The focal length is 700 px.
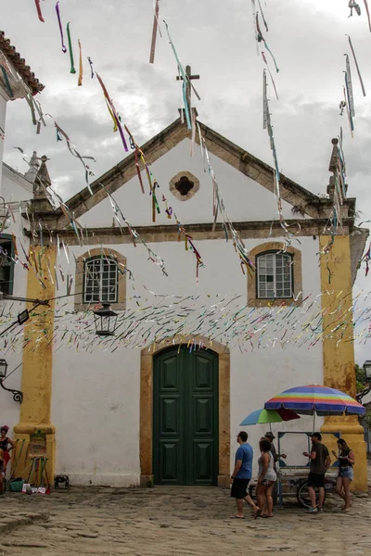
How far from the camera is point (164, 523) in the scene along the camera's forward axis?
9.95 m

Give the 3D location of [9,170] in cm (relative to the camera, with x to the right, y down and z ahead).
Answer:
(-468, -288, 1867)

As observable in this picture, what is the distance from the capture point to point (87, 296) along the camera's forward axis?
14711 mm

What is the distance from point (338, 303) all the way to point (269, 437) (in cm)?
345

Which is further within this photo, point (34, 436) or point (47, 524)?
point (34, 436)

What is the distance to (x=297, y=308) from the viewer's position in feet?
45.6

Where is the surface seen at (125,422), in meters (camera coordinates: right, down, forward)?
(-1.19, 2.87, 13.96)

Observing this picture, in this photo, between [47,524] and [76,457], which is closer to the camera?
[47,524]

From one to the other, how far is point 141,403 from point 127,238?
3.45 m

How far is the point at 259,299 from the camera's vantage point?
14.0 metres

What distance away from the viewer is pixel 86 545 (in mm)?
7926

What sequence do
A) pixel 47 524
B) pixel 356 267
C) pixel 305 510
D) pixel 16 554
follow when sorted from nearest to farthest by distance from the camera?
1. pixel 16 554
2. pixel 47 524
3. pixel 305 510
4. pixel 356 267

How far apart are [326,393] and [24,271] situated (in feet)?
22.8

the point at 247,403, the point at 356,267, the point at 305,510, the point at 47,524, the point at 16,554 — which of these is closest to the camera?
the point at 16,554

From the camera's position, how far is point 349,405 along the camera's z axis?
37.4ft

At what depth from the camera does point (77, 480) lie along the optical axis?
13922 mm

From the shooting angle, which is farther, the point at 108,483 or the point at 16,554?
the point at 108,483

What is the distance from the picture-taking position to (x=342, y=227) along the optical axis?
1398 centimetres

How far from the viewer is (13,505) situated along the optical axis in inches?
450

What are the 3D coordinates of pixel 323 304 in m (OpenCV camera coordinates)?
(2.72, 0.52, 13.84)

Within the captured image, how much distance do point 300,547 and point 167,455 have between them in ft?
19.2

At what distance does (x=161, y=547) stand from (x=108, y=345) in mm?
6650

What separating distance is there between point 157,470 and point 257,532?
487 cm
